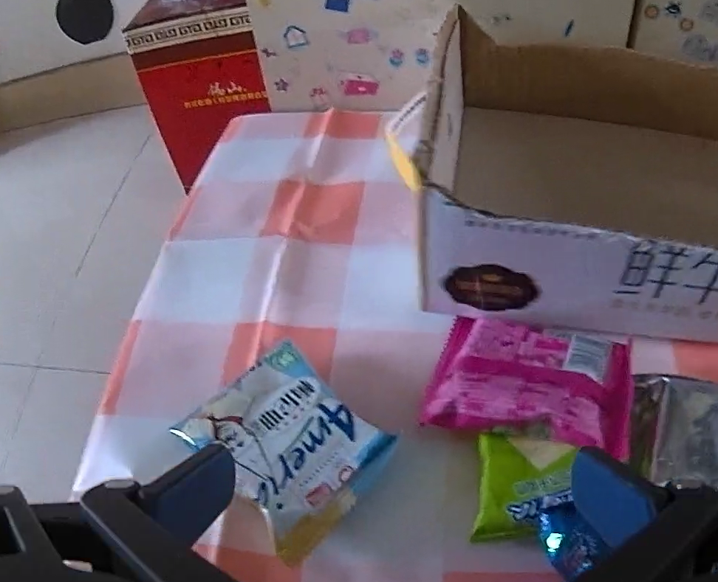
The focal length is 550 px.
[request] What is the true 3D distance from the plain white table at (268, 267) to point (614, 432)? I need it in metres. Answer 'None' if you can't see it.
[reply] None
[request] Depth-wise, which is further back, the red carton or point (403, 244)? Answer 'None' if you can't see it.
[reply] It's the red carton.
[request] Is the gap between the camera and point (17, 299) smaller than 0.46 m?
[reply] No
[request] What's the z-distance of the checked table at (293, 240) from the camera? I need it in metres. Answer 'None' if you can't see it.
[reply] Estimated at 0.30 m.
